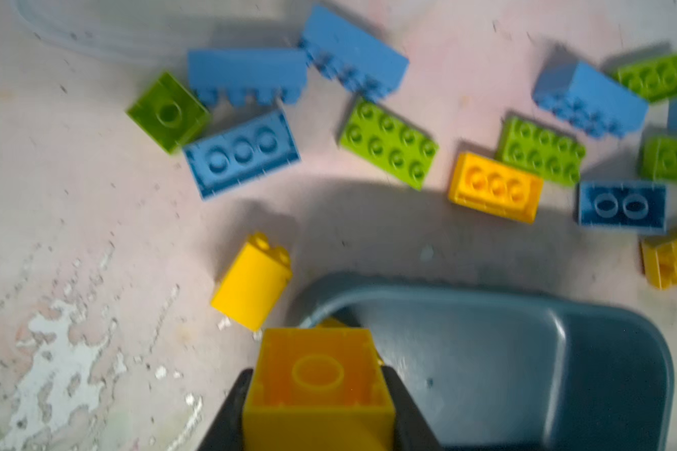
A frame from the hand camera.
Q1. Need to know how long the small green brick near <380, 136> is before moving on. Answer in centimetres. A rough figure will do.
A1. About 6 centimetres.

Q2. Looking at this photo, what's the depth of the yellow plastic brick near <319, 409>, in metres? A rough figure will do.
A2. About 0.07 metres.

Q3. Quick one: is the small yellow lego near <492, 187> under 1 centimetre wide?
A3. No.

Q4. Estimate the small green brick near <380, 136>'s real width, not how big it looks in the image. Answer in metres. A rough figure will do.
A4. About 0.03 metres.

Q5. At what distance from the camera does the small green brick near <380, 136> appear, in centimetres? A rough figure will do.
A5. About 23 centimetres.

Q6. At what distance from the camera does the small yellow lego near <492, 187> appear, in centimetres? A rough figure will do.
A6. About 24 centimetres.

